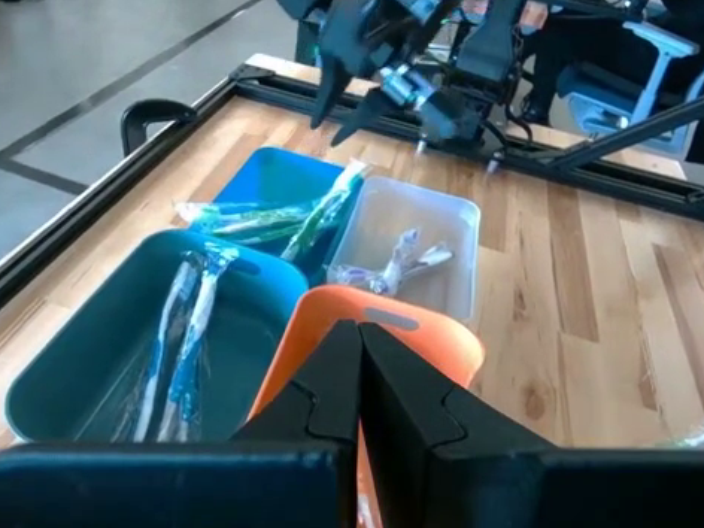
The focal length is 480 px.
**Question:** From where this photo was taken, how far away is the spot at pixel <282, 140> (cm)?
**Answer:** ~69.2 centimetres

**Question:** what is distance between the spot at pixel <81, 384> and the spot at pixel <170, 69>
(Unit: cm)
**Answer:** ~286.8 centimetres

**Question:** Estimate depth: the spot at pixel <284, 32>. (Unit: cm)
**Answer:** ~345.0 centimetres

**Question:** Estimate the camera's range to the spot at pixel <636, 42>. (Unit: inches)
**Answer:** ~72.8 inches

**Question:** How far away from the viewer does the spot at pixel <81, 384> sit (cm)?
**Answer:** ~33.4 centimetres

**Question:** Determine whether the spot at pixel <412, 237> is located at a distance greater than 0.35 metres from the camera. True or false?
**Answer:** True

